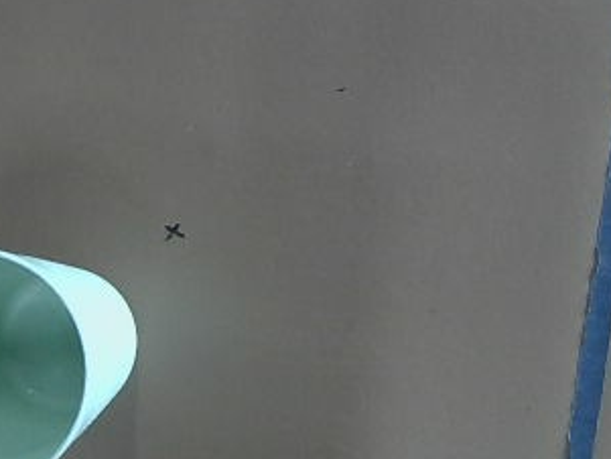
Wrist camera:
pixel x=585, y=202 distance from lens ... 0.35 meters
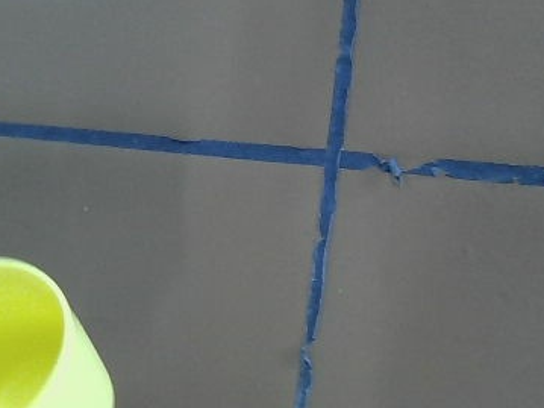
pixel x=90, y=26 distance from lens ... 0.47 meters
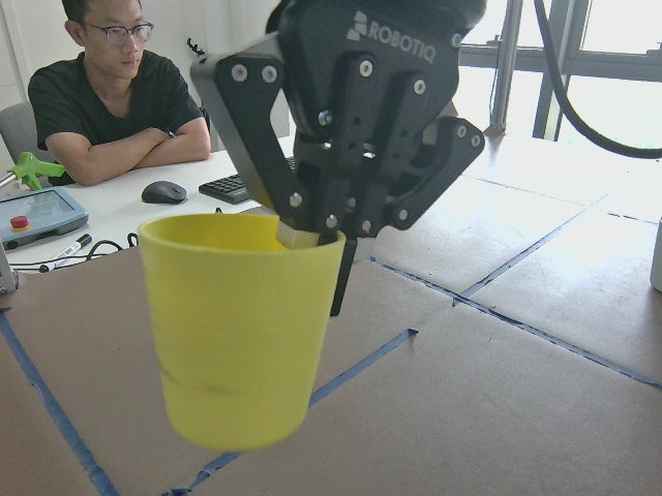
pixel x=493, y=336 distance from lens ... 0.50 meters
